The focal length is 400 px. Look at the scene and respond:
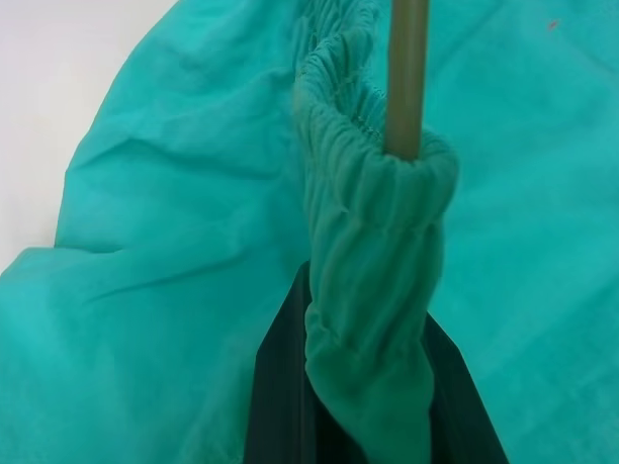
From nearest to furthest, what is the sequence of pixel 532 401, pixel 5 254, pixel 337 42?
pixel 337 42 < pixel 532 401 < pixel 5 254

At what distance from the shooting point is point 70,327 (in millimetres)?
133

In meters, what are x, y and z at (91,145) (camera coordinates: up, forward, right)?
(0.034, 0.154, -0.085)

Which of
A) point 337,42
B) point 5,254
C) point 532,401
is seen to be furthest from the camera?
point 5,254

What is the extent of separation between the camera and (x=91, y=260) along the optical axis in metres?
0.141

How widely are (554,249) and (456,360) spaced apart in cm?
9.3

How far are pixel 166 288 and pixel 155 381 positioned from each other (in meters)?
0.030

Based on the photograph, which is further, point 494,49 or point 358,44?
point 494,49

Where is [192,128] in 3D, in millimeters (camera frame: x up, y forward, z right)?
(37, 142, -42)

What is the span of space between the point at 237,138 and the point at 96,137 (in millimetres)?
59

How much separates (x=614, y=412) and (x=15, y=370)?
18.9cm

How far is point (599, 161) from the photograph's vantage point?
0.141 meters

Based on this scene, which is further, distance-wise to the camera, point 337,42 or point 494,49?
point 494,49

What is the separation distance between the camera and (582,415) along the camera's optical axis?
120 mm

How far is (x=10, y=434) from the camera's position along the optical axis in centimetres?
12.8

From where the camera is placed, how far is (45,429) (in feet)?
0.416

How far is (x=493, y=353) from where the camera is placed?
0.124m

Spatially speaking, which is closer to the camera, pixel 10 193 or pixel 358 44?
pixel 358 44

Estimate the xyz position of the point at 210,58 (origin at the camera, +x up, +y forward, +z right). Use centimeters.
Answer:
(6.6, 14.9, -3.7)

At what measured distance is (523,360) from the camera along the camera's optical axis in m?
0.124

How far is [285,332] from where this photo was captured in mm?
65
